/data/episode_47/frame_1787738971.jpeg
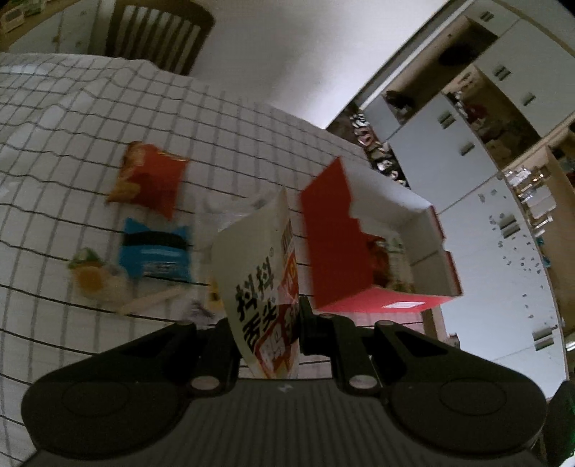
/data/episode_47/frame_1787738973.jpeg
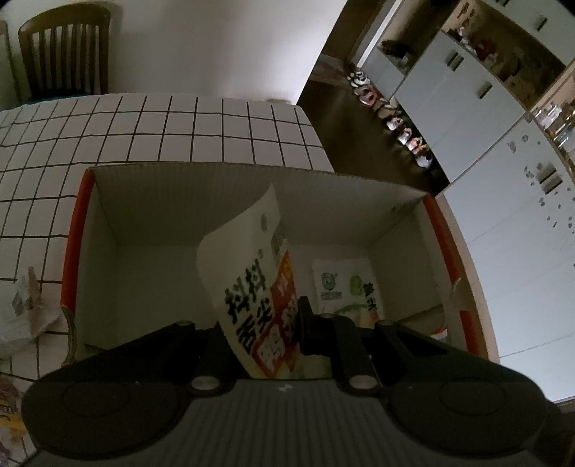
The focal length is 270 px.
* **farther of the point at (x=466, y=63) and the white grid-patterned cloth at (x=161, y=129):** the point at (x=466, y=63)
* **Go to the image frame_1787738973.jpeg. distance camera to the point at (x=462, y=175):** 147.6 centimetres
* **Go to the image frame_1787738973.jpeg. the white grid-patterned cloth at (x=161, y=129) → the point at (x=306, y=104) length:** 170.0 centimetres
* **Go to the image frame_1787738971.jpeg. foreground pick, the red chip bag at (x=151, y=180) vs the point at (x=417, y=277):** the red chip bag at (x=151, y=180)
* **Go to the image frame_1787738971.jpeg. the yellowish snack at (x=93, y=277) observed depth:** 20.6 centimetres
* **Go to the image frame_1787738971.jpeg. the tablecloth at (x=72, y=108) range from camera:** 28.6 centimetres
